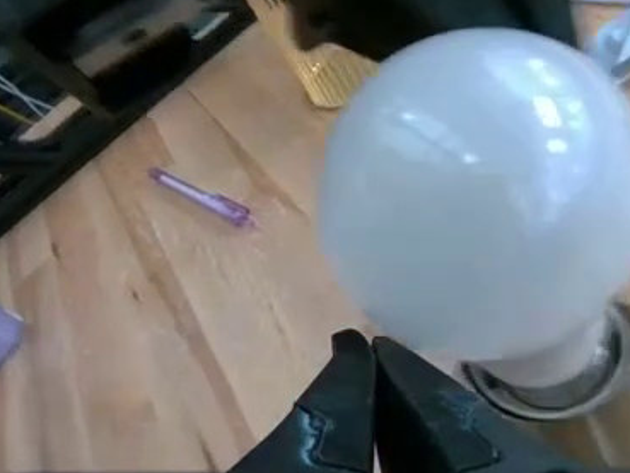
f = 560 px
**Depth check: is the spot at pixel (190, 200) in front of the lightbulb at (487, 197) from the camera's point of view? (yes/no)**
No.

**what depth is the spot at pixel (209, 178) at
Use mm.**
Depth: 406 millimetres.

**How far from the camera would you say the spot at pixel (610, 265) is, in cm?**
Around 9.4 centimetres.

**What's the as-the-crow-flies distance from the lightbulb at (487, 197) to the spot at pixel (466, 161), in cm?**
My estimate is 0.7 centimetres.

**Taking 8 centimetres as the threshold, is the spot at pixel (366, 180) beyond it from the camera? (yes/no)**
Yes.

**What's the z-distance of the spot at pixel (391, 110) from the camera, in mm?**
Roughly 101 millimetres.

